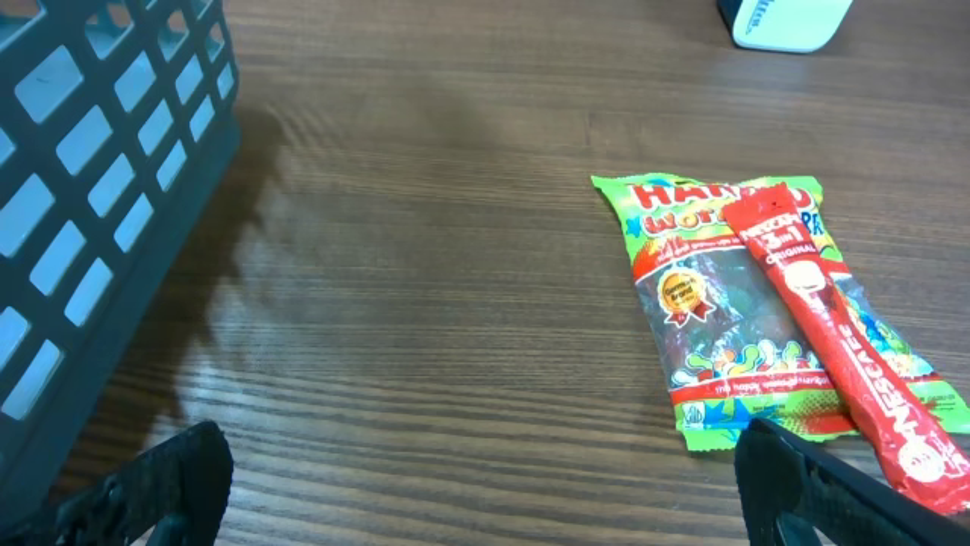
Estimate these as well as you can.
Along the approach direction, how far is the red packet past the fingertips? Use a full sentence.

Only counting the approach direction, the red packet is forward of the fingertip plane by 2.8 inches.

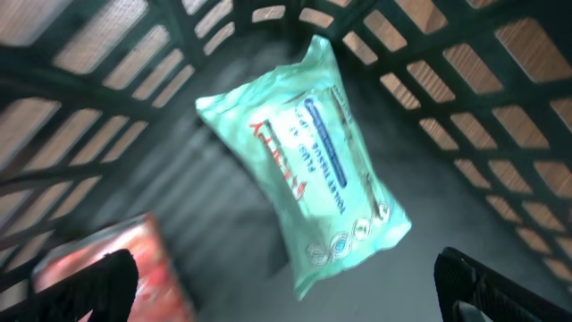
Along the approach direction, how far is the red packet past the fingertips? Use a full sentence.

Only counting the approach direction, the red packet is forward of the fingertip plane by 1.2 inches.

